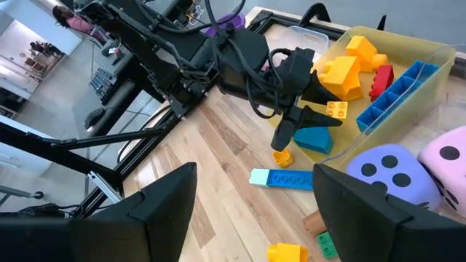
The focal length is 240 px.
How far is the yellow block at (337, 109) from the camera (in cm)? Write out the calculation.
Actual size ≈ 3.1 cm
Opposite edges: (326, 109), (346, 110)
Size in the image = √((346 − 326)² + (110 − 109)²) = 20 px
Depth = focal length × actual size / size in the image = 240 × 3.1 / 20 = 37.2 cm
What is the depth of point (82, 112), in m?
1.231
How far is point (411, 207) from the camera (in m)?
0.065
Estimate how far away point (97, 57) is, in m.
1.314
